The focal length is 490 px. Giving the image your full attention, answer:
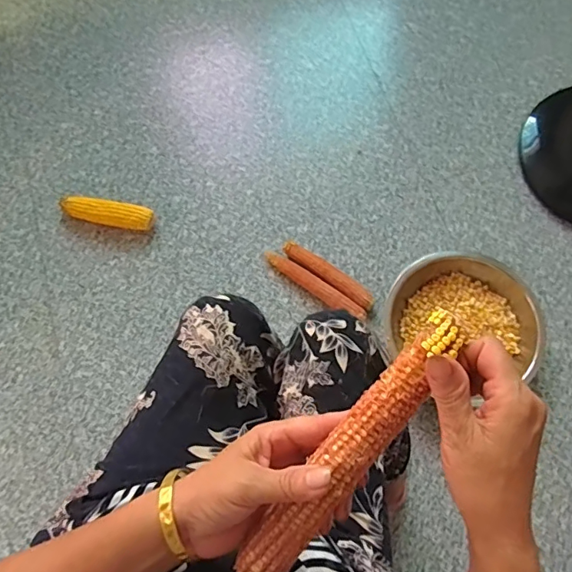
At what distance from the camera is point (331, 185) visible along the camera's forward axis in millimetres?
1053

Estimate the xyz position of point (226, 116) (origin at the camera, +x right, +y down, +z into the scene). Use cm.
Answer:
(-13.3, -38.7, 113.7)

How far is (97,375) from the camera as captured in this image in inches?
36.93

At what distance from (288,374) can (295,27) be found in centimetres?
101.7

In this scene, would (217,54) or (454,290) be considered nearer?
(454,290)

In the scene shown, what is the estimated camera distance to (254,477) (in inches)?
11.93

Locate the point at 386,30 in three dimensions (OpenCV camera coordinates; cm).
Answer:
(25.1, -63.5, 121.2)

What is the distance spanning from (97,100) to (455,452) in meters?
1.147

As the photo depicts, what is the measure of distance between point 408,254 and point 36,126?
2.856 feet

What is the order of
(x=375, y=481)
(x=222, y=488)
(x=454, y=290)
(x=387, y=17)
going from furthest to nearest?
(x=387, y=17) → (x=454, y=290) → (x=375, y=481) → (x=222, y=488)

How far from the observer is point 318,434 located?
32.9cm

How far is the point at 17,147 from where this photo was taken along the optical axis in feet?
3.671

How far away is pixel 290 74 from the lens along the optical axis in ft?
3.842

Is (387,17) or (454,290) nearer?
(454,290)

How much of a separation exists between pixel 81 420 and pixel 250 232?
475 millimetres

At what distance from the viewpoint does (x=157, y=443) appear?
19.74 inches

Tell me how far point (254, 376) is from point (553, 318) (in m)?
0.668

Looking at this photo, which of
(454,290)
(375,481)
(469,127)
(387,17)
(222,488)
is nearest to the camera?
(222,488)

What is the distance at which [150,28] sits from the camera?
1231mm

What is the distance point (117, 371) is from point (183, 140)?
51.7cm

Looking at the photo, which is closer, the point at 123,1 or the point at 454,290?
the point at 454,290

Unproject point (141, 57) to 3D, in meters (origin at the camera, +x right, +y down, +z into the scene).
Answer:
(-0.341, -0.546, 1.203)

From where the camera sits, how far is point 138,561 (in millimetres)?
315
